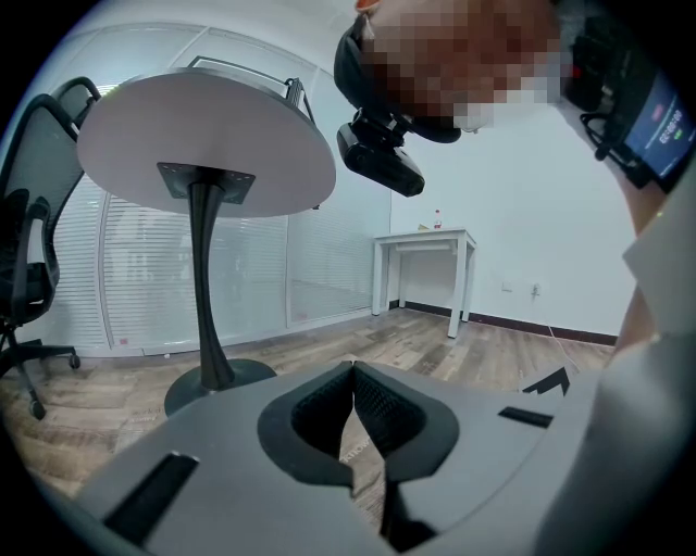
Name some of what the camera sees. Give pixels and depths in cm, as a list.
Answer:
- white desk [430, 244]: 113.1 cm

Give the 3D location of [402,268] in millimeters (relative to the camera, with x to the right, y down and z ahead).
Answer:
(592, -113, 1796)

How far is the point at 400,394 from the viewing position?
0.210ft

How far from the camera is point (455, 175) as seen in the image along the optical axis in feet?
4.227

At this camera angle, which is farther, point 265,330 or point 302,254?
point 302,254

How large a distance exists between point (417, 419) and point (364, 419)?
5.0cm

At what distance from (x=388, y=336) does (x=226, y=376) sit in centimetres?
89.4

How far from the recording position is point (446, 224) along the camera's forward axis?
4.541ft

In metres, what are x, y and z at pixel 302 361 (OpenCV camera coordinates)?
(-0.218, 0.379, 0.694)

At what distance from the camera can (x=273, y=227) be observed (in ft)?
2.933

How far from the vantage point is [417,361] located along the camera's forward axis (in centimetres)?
72.5

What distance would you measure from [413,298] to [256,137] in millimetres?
1790

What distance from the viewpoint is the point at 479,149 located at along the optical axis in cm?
109.8

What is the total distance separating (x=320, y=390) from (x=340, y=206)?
4.305 ft

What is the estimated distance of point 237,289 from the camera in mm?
785

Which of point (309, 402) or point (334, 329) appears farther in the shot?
point (334, 329)

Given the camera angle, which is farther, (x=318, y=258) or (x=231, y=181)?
(x=318, y=258)

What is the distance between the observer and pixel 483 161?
1.094m
